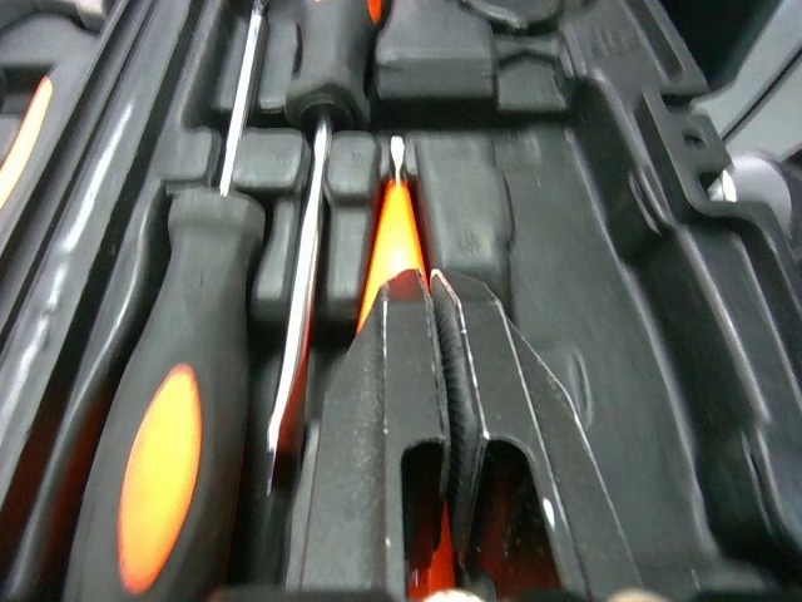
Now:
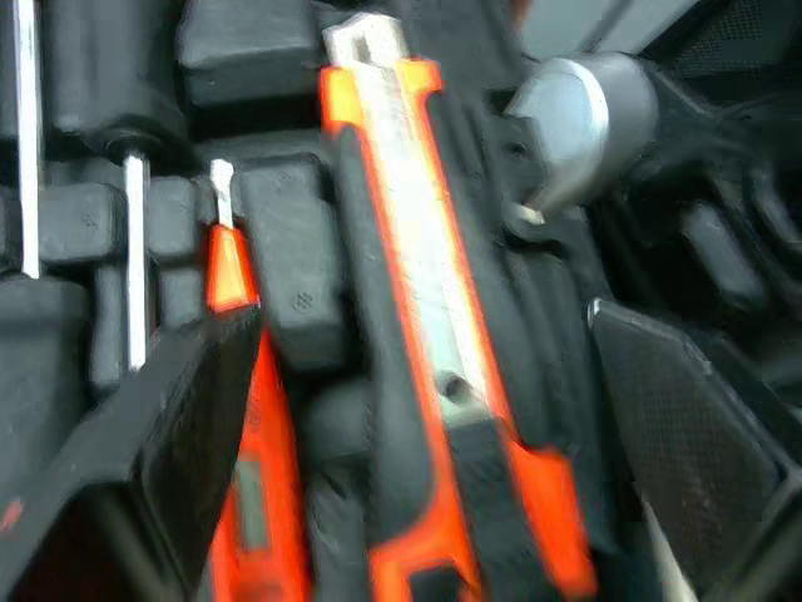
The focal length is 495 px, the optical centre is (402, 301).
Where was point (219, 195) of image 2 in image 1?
[394, 159]
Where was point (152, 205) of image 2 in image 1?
[338, 155]
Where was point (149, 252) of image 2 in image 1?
[328, 192]
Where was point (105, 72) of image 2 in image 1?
[314, 60]
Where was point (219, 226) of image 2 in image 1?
[393, 181]
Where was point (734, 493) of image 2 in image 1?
on the gripper
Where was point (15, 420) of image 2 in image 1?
[186, 304]
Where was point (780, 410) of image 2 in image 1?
on the gripper
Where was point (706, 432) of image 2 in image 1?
on the gripper
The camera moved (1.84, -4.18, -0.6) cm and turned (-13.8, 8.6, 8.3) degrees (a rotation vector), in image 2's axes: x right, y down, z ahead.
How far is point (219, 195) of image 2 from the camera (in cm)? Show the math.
In image 1: (394, 159)
Lens distortion: small
With the camera's turn undone = (394, 159) rotated by (13.8, -8.6, -8.3) degrees = (281, 22)
Parallax in y = 22 − 195 = -173 px
Pixels from centre = 22 − 301 = -279 px
Depth = (focal length × move down − pixels from centre × move ahead) ÷ parallax = (495 × (-4.18) − (-279) × (-0.6)) ÷ (-173) = (-2069.1 − 167.4) ÷ (-173) = -2236.5 ÷ (-173) = 12.9 cm
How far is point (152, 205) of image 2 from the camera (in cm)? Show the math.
In image 1: (338, 155)
Lens distortion: small
With the camera's turn undone = (338, 155) rotated by (13.8, -8.6, -8.3) degrees = (215, 23)
Parallax in y = 23 − 205 = -182 px
Pixels from centre = 23 − 301 = -278 px
Depth = (focal length × move down − pixels from centre × move ahead) ÷ parallax = (495 × (-4.18) − (-278) × (-0.6)) ÷ (-182) = (-2069.1 − 166.8) ÷ (-182) = -2235.9 ÷ (-182) = 12.3 cm
